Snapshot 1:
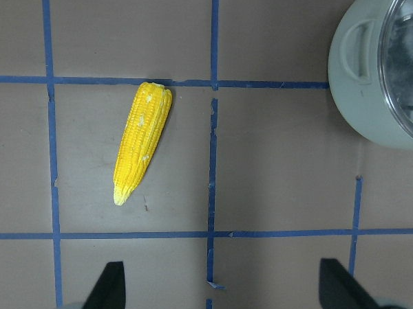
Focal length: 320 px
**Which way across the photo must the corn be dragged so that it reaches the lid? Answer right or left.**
Right.

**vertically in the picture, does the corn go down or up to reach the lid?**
Up.

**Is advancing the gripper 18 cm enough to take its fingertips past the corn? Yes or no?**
No.

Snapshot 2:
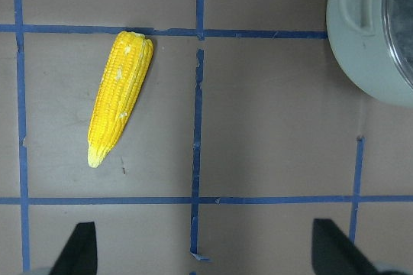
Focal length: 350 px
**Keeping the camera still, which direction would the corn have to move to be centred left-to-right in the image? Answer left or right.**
Right.

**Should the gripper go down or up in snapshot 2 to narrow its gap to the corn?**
Up.

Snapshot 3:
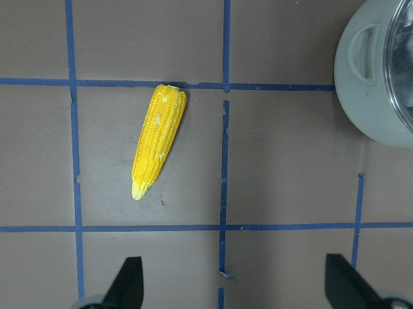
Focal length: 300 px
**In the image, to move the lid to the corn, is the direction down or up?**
Down.

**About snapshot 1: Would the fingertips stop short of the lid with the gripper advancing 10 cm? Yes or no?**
Yes.

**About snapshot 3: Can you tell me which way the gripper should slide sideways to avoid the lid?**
Left.

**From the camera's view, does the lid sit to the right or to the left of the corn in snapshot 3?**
Right.

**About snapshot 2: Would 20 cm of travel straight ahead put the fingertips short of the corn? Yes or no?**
Yes.

